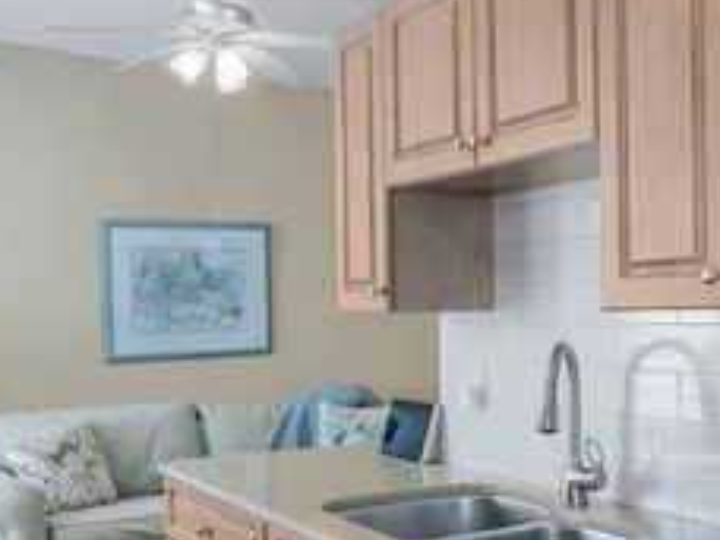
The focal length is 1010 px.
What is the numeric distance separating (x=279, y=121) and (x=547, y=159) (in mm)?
4145

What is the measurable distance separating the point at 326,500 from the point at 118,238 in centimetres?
352

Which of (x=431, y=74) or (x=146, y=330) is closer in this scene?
(x=431, y=74)

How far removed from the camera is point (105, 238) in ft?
18.6

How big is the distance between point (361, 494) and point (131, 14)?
3164 mm

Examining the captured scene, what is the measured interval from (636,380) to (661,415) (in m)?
0.11

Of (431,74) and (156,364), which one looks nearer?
(431,74)

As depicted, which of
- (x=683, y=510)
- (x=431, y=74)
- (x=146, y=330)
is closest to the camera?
(x=683, y=510)

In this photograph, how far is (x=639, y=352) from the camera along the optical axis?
7.21 feet

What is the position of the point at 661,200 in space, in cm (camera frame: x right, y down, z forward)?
(52, -12, 170)

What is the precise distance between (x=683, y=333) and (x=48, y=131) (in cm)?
422

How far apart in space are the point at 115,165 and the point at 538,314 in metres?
3.62

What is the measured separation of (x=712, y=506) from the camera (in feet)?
6.40

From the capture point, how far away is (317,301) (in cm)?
621

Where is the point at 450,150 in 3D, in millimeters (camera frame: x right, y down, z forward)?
(215, -271, 2346)

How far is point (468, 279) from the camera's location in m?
2.77

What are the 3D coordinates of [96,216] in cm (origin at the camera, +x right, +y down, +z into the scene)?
(-130, -26, 567)

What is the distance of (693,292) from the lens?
1.63m

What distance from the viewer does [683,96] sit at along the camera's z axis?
165 cm

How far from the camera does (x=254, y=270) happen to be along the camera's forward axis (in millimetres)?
6036

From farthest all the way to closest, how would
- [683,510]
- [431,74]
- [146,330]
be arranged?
[146,330], [431,74], [683,510]

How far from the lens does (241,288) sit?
6007 mm
